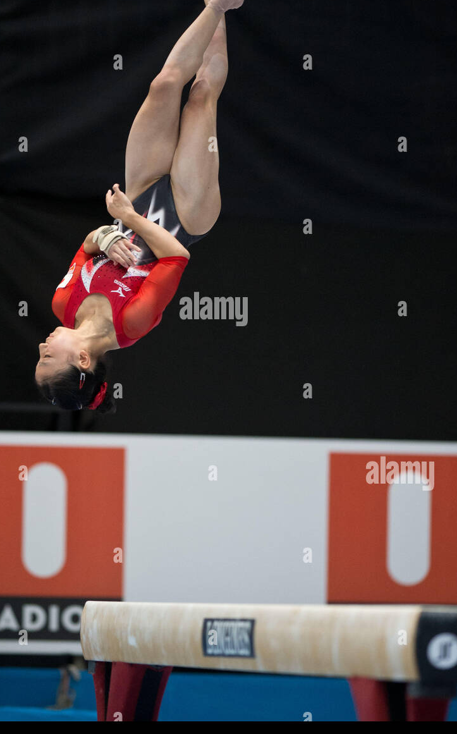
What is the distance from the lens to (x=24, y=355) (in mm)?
12156

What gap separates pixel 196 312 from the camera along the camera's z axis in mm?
12363

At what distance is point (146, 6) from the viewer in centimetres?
1231

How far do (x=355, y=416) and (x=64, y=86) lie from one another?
264 cm

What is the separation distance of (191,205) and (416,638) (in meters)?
3.59

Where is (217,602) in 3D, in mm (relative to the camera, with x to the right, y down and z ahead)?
(-64, 1389, 12192)

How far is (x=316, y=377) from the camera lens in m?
12.4

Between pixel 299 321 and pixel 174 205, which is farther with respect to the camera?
pixel 299 321

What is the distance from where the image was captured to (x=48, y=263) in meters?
12.1

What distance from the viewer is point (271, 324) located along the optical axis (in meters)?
12.4

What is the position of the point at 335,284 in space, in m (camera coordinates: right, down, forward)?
(0.65, -0.50, 12.49)

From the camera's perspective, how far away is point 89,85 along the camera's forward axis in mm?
12301

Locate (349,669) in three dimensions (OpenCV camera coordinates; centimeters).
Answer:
(37, 93, 634)

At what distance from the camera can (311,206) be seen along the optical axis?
12.4m

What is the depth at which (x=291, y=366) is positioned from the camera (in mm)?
12434

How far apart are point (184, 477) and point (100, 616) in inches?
164

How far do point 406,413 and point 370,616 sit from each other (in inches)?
246

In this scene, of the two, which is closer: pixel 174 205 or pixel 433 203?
pixel 174 205

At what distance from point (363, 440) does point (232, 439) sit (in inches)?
30.9

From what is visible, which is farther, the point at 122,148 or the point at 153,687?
the point at 122,148
